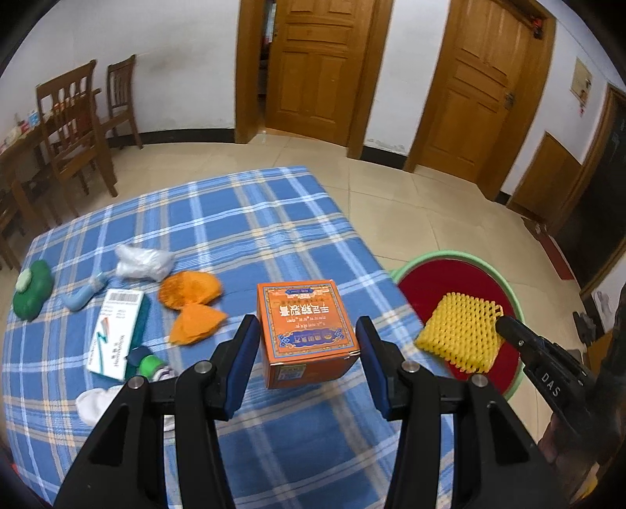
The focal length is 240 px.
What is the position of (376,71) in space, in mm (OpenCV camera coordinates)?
(430, -1218, 1171)

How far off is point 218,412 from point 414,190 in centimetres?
171.1

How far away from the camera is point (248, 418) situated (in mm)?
149

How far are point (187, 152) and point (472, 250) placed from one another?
6.911ft

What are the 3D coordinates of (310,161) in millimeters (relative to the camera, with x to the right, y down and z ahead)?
(3, -677, 1580)

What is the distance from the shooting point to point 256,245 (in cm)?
26.4

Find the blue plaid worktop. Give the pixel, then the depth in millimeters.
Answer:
(219, 219), 286 millimeters

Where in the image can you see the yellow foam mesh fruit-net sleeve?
(460, 331)

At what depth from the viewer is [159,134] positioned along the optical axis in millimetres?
1621

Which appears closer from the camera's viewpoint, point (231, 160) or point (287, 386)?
point (287, 386)

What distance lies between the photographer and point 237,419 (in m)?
0.147

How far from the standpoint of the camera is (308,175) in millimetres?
376

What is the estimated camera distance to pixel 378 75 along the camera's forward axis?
1.187m

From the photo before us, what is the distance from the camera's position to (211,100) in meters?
1.425

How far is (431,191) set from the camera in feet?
5.086

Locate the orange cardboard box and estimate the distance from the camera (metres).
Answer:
(305,329), 0.111 metres

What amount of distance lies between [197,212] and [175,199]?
5.7 centimetres

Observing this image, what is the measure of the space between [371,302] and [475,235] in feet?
4.853

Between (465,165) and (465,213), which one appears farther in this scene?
(465,165)

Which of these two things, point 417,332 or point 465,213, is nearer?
point 417,332
